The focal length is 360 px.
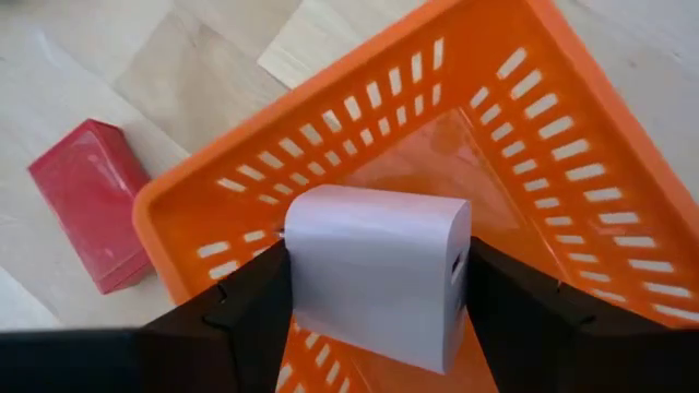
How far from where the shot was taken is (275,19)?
14.7 cm

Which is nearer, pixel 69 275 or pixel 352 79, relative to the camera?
pixel 352 79

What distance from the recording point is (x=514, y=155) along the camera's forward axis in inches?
4.77

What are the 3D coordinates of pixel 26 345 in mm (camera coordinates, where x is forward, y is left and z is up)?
(35, 32, -15)

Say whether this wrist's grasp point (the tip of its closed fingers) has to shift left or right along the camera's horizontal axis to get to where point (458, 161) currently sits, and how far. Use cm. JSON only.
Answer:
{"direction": "right", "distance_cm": 3.2}

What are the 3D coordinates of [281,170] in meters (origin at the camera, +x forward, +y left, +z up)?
(0.110, 0.021, 0.008)

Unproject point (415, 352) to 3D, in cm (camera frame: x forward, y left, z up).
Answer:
(8.9, -1.7, -4.0)

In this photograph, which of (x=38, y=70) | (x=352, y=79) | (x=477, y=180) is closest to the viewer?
(x=352, y=79)

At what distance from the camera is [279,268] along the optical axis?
8.4 centimetres

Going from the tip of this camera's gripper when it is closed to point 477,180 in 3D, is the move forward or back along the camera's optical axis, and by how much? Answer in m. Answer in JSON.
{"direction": "forward", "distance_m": 0.026}

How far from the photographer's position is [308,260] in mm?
92

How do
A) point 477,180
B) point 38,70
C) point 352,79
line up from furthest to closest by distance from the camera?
point 38,70
point 477,180
point 352,79

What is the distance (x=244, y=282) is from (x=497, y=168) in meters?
0.10

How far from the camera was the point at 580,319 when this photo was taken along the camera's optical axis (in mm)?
60

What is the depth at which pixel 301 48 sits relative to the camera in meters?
0.14

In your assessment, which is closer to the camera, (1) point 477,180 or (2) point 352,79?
(2) point 352,79

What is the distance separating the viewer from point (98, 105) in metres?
0.15

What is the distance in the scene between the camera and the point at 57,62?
15.8cm

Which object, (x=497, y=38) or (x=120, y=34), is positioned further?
(x=120, y=34)

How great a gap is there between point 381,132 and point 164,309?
0.11 metres

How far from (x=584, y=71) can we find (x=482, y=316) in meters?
0.06

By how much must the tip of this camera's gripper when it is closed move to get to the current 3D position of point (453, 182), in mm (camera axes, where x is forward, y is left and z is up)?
(27, -30, 23)

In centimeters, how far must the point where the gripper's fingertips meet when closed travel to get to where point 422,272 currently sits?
2.9

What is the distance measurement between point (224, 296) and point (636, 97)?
6.07 inches

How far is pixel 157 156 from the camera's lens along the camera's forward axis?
0.491 ft

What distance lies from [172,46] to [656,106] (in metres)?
0.19

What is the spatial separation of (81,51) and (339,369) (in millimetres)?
176
